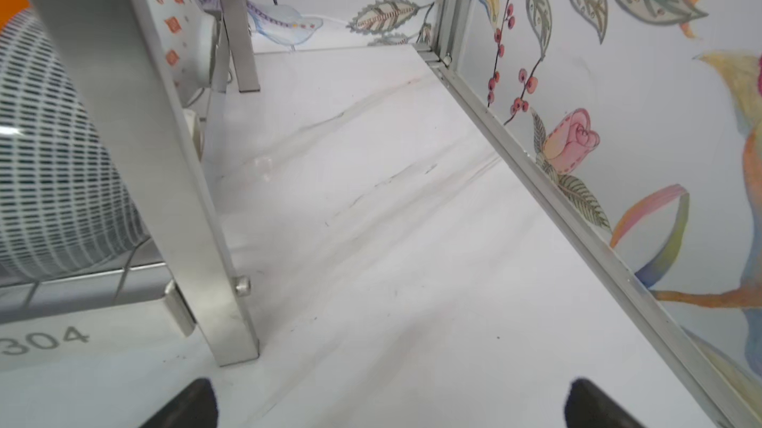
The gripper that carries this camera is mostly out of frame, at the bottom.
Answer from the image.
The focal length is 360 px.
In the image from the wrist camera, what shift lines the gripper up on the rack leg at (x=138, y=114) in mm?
Left 66 mm, up 65 mm
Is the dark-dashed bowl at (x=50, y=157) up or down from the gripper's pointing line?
Up
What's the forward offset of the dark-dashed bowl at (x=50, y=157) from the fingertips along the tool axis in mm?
Roughly 63 mm
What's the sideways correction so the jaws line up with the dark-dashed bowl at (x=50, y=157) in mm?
Left 128 mm
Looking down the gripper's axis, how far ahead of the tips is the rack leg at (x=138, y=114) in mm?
Roughly 29 mm
